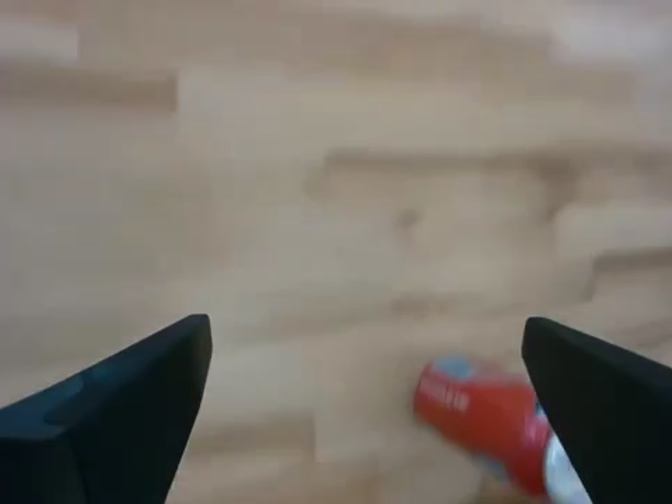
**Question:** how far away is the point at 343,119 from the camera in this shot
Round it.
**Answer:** Somewhere near 0.34 metres.

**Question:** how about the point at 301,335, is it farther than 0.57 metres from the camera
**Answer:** No.

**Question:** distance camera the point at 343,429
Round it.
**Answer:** Estimated at 0.34 metres.

